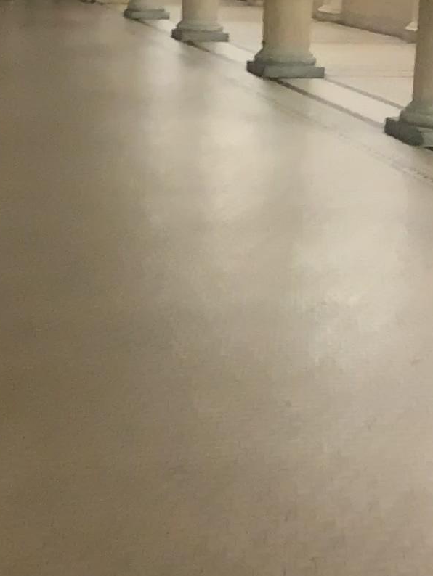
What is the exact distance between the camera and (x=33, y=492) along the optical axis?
322 cm

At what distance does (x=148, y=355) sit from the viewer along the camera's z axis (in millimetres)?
4251

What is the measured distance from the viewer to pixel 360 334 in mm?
4532

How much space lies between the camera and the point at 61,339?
4.37 metres

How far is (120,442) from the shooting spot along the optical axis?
139 inches

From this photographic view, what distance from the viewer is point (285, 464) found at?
343 cm

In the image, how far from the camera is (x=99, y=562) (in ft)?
9.46
